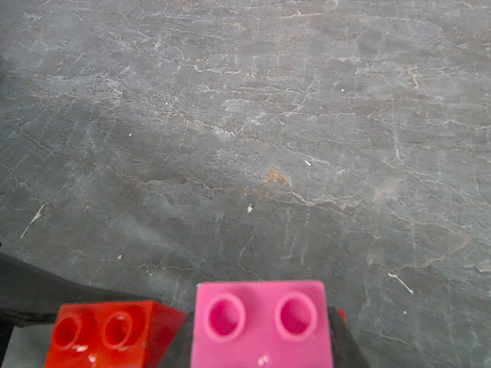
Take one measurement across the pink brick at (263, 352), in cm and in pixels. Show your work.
Actual size ~ 3.1 cm
Endpoints: (191, 352), (332, 352)
Apparent size = 332 - 191 = 141 px
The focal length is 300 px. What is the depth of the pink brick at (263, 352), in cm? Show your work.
Depth = focal length * actual size / apparent size = 300 * 3.1 / 141 = 6.6 cm
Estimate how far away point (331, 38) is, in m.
0.29
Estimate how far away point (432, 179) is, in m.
0.20
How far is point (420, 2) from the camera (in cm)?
29.5
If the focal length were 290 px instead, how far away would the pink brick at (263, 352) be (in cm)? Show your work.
Depth = focal length * actual size / apparent size = 290 * 3.1 / 141 = 6.4 cm
